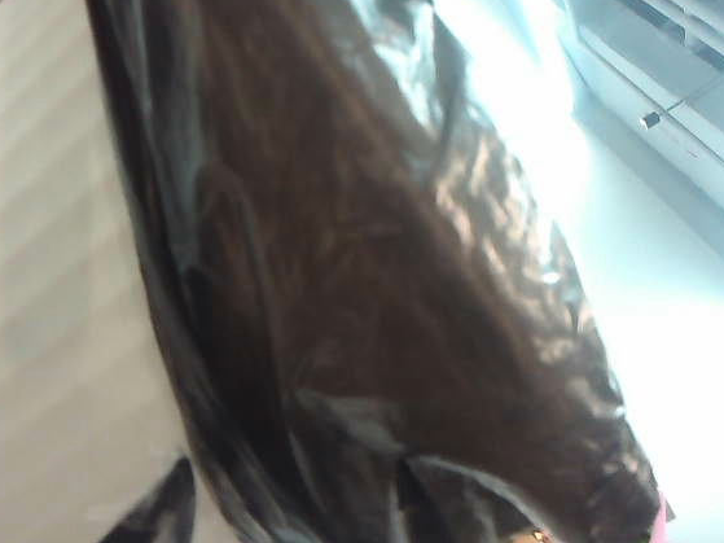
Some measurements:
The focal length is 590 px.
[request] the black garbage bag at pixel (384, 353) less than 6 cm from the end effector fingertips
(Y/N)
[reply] Y
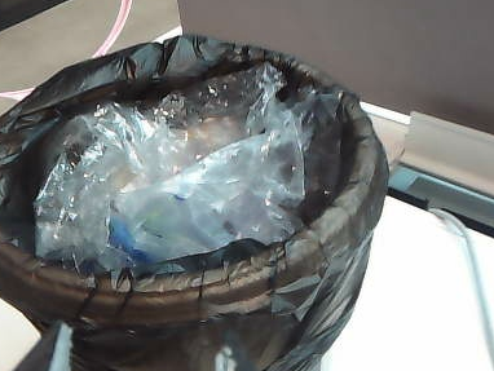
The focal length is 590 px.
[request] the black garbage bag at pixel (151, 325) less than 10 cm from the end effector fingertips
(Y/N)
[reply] N
